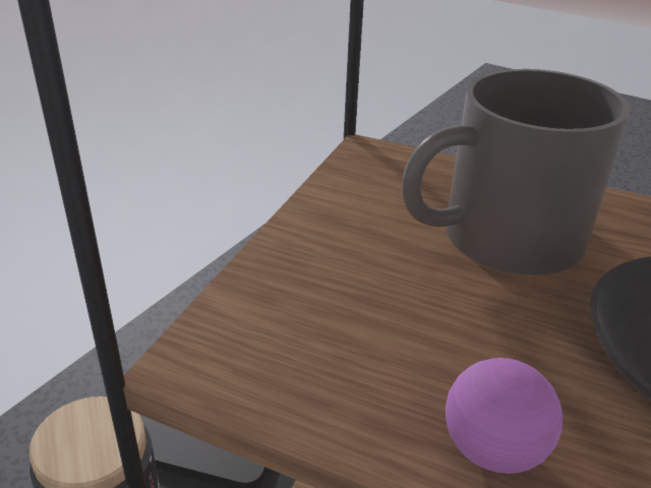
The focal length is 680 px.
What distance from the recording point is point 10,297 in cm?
202.7

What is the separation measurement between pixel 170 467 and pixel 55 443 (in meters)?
0.172

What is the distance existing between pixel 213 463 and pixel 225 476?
0.091 ft

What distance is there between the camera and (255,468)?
642 mm

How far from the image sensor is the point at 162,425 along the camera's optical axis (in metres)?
0.678

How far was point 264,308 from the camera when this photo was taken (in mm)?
344

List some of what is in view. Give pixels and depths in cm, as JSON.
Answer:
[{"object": "ball", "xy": [504, 415], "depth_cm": 24.5}, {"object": "mug", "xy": [524, 170], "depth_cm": 34.1}]

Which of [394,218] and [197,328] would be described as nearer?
[197,328]

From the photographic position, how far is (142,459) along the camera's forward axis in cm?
49.4

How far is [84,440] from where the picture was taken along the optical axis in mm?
485

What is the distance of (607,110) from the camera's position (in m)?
0.370

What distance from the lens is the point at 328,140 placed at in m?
2.937

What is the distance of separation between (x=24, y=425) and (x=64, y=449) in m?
0.235

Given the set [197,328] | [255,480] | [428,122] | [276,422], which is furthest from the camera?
[428,122]

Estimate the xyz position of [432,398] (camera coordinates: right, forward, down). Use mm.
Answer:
(47, 300, 67)

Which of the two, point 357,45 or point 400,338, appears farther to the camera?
point 357,45

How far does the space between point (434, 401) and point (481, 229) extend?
0.366 feet

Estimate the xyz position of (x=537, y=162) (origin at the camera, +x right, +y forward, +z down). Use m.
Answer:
(0.103, 0.336, -0.040)
